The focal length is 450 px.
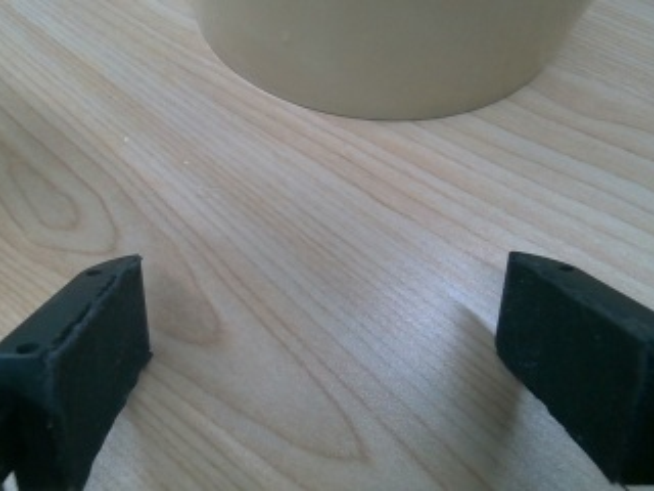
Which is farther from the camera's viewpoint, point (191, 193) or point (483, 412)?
point (191, 193)

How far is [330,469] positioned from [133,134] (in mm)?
104

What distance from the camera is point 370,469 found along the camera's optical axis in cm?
9.0

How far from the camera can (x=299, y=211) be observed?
0.118 m

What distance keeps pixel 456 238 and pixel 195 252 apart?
0.220 ft

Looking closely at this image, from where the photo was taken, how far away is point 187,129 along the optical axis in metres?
0.129

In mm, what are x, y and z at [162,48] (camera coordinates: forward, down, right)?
(146, -67, -56)

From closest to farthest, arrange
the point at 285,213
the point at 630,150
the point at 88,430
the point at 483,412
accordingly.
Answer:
the point at 88,430 < the point at 483,412 < the point at 285,213 < the point at 630,150

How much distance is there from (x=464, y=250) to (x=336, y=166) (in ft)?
0.136

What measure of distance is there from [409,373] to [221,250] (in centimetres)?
5.3

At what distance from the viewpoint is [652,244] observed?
0.122m

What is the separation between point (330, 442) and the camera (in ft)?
0.299

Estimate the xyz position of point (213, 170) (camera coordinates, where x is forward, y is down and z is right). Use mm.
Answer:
(123, -21, -32)

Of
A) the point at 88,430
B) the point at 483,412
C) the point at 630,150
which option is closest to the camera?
the point at 88,430

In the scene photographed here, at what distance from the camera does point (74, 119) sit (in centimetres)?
12.8

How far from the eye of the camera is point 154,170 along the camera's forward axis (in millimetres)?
121

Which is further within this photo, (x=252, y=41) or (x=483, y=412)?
(x=252, y=41)

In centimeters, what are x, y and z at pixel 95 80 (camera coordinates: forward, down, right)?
(13.7, -5.3, -7.5)

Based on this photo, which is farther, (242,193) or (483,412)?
(242,193)

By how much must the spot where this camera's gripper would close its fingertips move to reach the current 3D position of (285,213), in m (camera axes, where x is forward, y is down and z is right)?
(0.005, -0.015, -0.009)

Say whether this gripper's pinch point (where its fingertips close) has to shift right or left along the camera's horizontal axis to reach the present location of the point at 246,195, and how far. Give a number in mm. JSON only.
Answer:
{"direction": "left", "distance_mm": 20}

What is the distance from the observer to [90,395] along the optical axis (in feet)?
0.202

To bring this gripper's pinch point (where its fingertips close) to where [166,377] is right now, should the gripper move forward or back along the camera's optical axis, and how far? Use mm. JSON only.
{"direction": "back", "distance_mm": 19}

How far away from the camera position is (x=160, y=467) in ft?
0.281

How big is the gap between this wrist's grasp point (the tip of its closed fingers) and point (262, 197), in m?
0.026

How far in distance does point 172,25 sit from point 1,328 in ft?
0.375

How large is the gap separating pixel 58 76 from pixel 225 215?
0.079m
